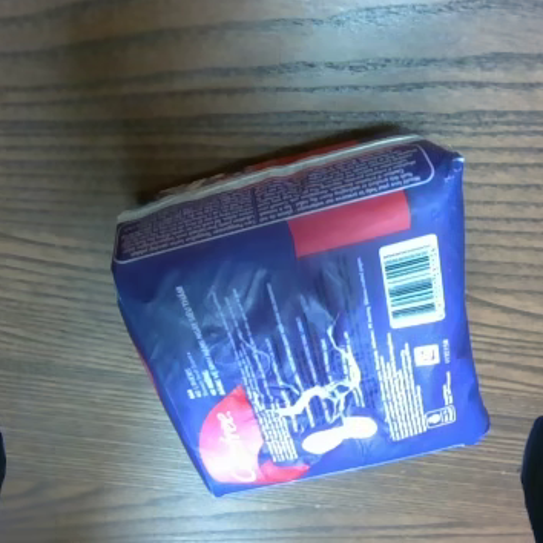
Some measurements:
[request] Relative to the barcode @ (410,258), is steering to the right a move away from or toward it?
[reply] toward
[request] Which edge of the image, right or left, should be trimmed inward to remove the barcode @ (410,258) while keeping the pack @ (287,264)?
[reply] right
